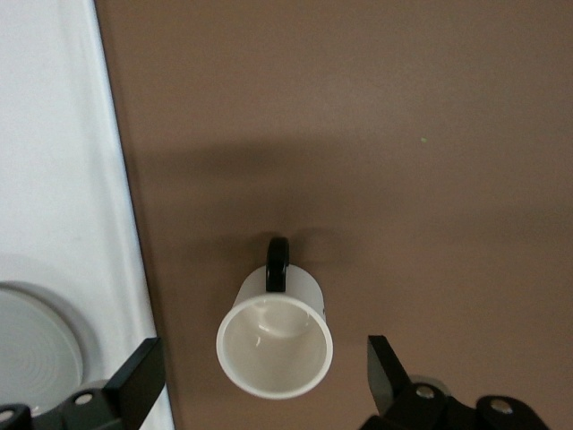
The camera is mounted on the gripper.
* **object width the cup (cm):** 9
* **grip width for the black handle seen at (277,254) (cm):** 2
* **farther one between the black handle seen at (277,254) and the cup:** cup
